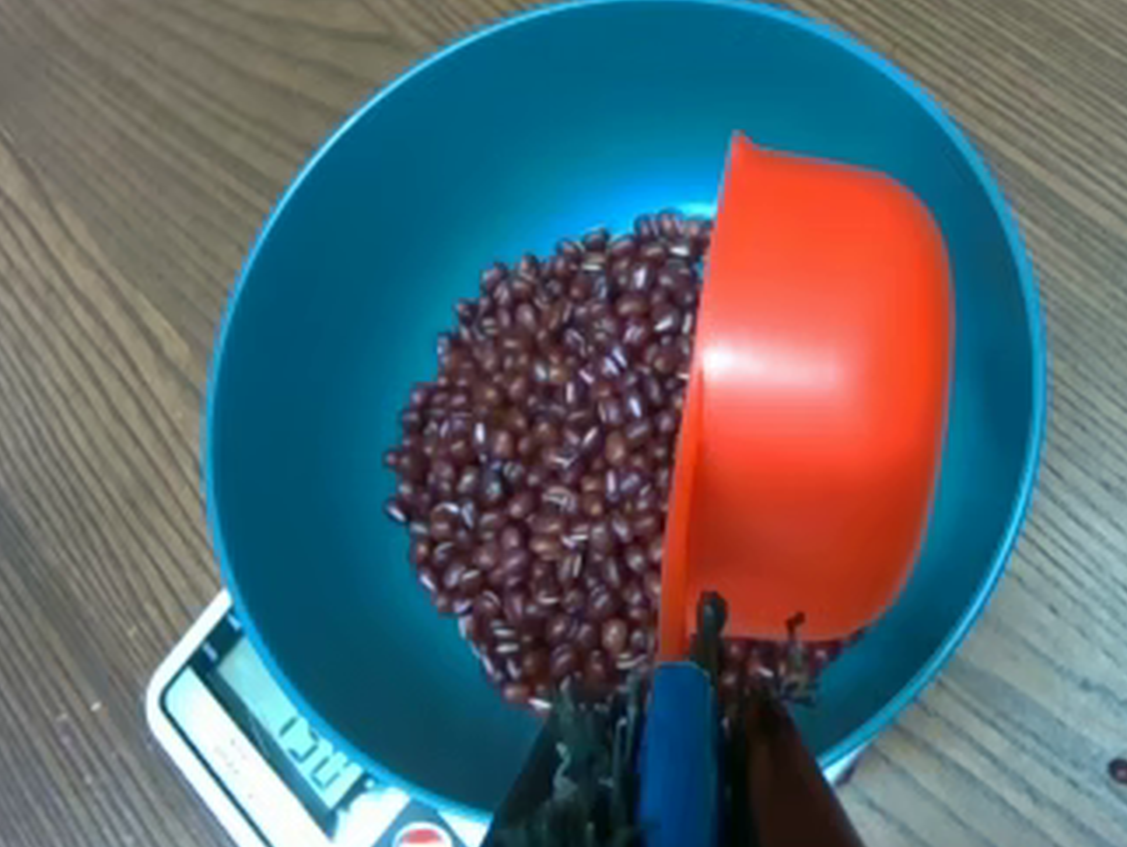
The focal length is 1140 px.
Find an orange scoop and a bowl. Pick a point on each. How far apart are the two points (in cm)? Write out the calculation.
Orange scoop: pixel (824, 334), depth ≈ 12.0 cm
Bowl: pixel (551, 131), depth ≈ 27.3 cm
Gap in the image plane ≈ 7.0 cm
Depth gap = 27.3 - 12.0 = 15.3 cm
Total distance = sqrt(gap in the image plane^2 + depth gap^2) = sqrt(7.0^2 + 15.3^2) = 16.8 cm
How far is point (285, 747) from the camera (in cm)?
29.6
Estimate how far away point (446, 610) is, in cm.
26.0
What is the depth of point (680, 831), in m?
0.068
